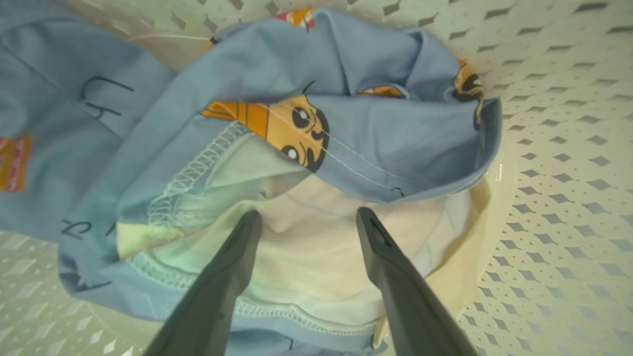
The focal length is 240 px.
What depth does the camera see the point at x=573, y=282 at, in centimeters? 11.2
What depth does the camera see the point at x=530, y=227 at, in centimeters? 13.0
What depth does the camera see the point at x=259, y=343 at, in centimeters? 11.7
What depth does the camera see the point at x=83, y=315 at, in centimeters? 13.0
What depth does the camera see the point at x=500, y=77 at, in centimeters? 9.5
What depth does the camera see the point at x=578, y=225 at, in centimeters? 10.9
